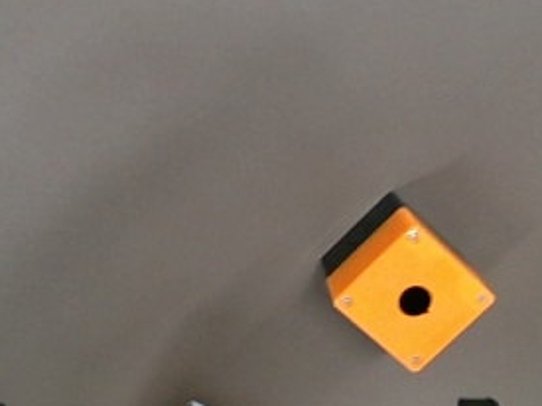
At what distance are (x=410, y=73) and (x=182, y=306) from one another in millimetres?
223

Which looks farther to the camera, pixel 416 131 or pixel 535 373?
pixel 535 373

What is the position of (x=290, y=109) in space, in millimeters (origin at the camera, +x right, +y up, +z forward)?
(13, 62, 495)

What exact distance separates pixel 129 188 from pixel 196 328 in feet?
0.37

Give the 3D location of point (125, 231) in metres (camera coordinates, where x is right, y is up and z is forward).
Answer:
(-0.098, -0.018, 0.518)

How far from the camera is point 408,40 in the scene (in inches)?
19.05

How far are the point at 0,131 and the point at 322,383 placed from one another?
0.941 feet

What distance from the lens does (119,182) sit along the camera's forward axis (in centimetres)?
50.5

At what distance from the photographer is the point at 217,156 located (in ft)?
1.65

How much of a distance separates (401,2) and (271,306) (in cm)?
22.6

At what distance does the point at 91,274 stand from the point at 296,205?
0.15m

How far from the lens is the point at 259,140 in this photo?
501 mm

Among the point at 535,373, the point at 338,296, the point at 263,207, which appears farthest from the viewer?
the point at 535,373

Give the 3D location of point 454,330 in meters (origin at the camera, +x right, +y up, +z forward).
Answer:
(0.117, -0.080, 0.492)

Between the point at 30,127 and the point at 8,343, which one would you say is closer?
the point at 30,127

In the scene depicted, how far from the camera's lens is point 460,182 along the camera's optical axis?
1.712ft

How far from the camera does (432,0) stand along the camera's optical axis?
47.5 cm

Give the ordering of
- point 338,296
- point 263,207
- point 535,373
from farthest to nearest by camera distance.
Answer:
point 535,373
point 263,207
point 338,296

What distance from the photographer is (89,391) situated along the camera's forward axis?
1.830 feet

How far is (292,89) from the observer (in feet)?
1.61

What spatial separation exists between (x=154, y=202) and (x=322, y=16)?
164 millimetres

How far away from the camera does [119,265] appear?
0.53m
